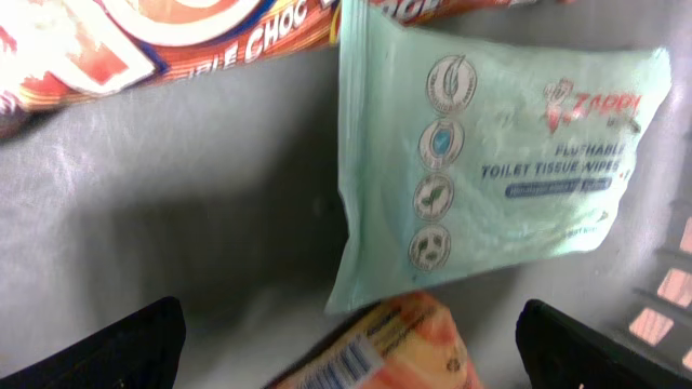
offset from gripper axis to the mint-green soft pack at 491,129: Right: 4.2 cm and up: 4.5 cm.
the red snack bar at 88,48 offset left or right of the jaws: Left: 4.4 cm.
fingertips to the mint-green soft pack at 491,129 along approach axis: 2.7 cm.
